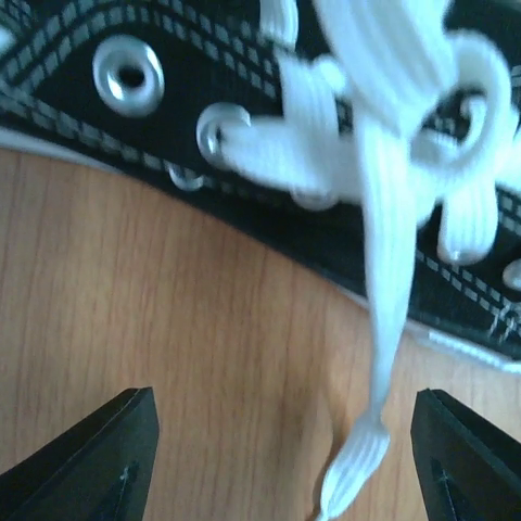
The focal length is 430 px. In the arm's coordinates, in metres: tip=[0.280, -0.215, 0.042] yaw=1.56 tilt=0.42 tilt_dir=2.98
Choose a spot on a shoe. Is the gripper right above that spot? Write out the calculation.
Shoe: pixel (475, 141)
Spot straight below the gripper: (278, 376)
Offset right in the picture ~ 0.031 m
Offset up in the picture ~ 0.056 m
Picture right, in the arm's axes = (cos(yaw), sin(yaw)) = (cos(1.56), sin(1.56)) = (0.011, 1.000)
Picture up, in the arm's axes = (-sin(yaw), cos(yaw)) = (-1.000, 0.011)
Move = offset right * picture right + offset up * picture up = 0.031 * (0.011, 1.000) + 0.056 * (-1.000, 0.011) = (-0.056, 0.032) m
Goal = tip + move = (0.280, -0.215) + (-0.056, 0.032) = (0.224, -0.183) m
Distance to move = sqrt((-0.056)**2 + 0.032**2) = 0.064 m
Lined up (within 0.02 m)? 0.064 >= 0.02, so no
